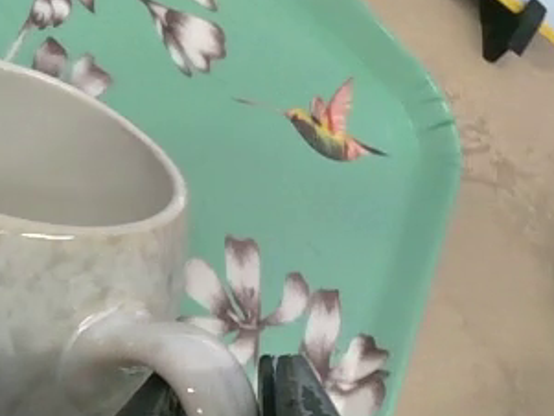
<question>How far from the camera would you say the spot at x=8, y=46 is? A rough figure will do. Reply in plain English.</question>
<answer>The depth at the spot at x=8, y=46 is 0.26 m.</answer>
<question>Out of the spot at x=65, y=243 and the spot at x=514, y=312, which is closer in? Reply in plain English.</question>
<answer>Looking at the spot at x=65, y=243 and the spot at x=514, y=312, the camera sits closer to the spot at x=65, y=243.</answer>
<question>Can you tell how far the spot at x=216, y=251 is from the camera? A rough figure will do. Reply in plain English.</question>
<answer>The camera is separated from the spot at x=216, y=251 by 0.29 m.</answer>
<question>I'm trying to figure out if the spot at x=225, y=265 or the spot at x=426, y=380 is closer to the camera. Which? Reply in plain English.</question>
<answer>The spot at x=225, y=265 and the spot at x=426, y=380 differ in depth, and the closer of them is the spot at x=225, y=265.</answer>
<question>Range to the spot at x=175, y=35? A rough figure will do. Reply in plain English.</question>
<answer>In camera coordinates, the spot at x=175, y=35 has a depth of 0.31 m.</answer>
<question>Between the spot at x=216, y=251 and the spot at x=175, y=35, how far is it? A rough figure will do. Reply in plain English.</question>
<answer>A string stretched from the spot at x=175, y=35 to the spot at x=216, y=251 would measure 0.09 m.</answer>
